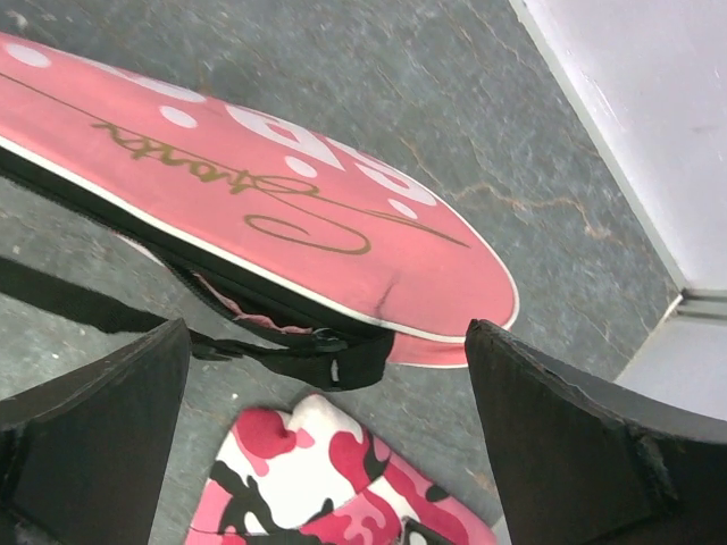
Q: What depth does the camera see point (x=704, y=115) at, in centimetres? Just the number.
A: 46.0
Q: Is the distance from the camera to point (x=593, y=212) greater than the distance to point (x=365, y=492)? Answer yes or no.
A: yes
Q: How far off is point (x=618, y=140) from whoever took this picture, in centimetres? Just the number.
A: 53.6
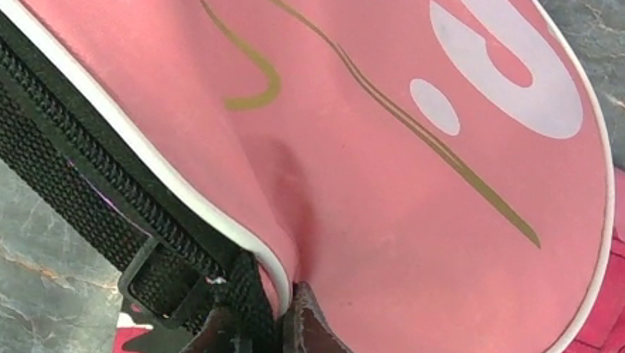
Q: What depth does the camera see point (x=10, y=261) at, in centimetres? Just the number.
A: 33.4
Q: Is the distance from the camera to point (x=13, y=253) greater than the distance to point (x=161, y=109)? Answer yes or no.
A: yes
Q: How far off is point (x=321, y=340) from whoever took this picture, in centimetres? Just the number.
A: 10.0
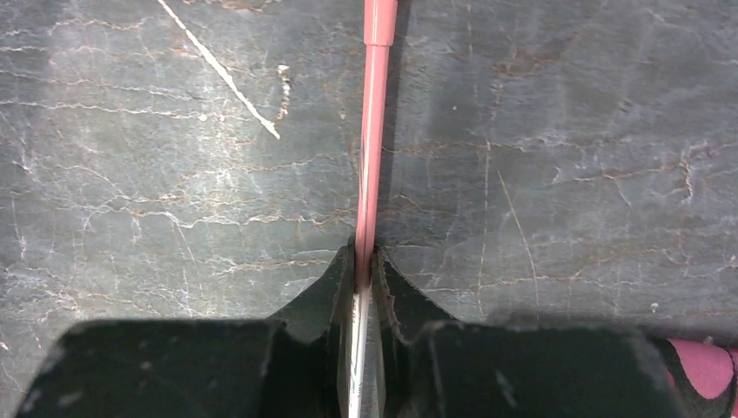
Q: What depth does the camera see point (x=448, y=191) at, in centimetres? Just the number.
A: 14.0
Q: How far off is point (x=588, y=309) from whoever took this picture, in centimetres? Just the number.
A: 15.8
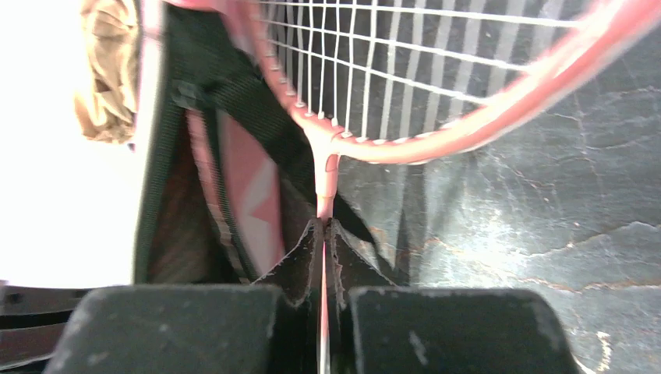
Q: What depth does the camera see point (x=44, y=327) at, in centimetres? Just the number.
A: 20.5
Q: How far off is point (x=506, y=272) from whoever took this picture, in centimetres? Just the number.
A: 16.9
